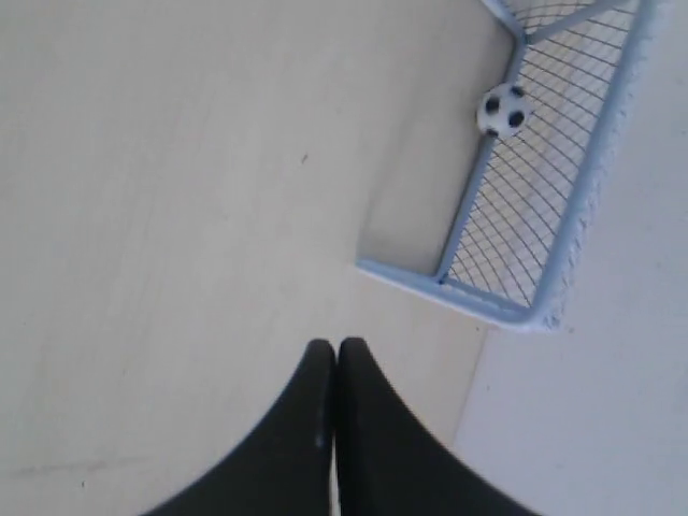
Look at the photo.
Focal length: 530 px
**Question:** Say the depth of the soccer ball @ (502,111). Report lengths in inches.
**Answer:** 15 inches or so.

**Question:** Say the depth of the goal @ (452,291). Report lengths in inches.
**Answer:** 11 inches or so.

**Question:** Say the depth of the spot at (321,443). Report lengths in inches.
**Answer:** 3 inches or so.

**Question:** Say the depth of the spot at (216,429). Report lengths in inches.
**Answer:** 11 inches or so.

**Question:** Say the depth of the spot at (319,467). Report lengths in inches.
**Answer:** 3 inches or so.

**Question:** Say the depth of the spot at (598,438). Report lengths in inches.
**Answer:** 15 inches or so.

